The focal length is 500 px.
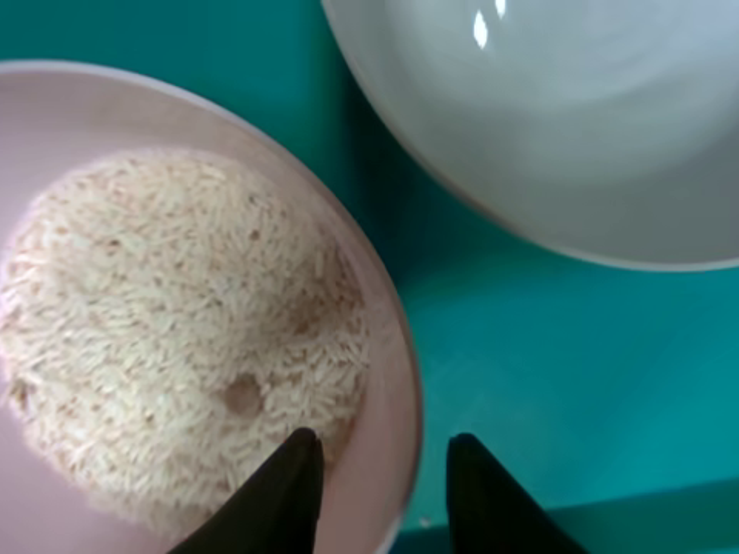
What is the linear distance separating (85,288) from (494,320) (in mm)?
104

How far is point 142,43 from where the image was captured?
0.124 meters

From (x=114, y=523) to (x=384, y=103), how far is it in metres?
0.120

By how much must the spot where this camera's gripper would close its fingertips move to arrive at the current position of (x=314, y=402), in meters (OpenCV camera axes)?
(-0.016, -0.004, 0.027)

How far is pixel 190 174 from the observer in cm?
11.5

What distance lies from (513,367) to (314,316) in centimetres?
5.9

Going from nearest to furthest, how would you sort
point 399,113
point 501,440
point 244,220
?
point 399,113, point 244,220, point 501,440

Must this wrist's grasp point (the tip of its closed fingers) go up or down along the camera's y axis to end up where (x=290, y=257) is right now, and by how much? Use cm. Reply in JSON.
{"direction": "up", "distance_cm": 3.9}

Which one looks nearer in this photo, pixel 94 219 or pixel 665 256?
pixel 665 256

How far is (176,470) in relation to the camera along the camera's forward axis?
127mm

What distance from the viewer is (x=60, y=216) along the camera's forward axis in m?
0.118

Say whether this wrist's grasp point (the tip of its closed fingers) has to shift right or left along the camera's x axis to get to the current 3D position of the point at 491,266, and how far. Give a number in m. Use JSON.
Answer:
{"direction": "right", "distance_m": 0.030}

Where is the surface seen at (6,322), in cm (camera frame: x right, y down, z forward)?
(-8.7, 1.1, 12.2)

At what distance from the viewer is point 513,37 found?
0.115 m

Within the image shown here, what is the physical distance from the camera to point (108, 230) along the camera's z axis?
0.390 feet

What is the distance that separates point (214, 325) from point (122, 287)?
2.4cm

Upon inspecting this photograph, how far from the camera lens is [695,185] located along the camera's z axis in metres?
0.101

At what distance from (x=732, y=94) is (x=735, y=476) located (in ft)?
0.357

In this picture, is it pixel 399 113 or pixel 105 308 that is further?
pixel 105 308

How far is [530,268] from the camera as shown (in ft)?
0.434

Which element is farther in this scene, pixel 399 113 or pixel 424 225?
pixel 424 225

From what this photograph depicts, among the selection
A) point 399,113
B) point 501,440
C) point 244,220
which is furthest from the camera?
point 501,440

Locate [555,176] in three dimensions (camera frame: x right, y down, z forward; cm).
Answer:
(4.2, -2.3, 11.2)

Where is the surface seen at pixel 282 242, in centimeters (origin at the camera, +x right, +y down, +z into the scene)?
(-2.0, -0.8, 11.7)

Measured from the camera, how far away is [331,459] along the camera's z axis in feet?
0.400

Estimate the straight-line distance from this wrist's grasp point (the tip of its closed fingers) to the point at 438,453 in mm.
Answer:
56

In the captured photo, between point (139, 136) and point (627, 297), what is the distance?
127mm
